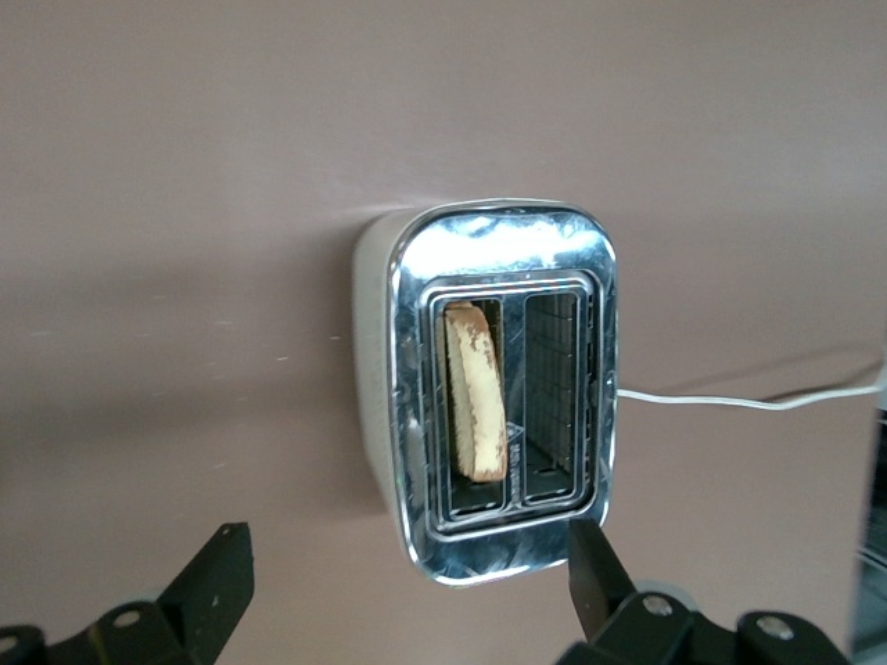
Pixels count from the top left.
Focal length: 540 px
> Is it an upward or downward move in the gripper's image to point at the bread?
up
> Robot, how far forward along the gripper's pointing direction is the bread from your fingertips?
13.8 cm
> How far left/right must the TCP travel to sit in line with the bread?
right 2.8 cm
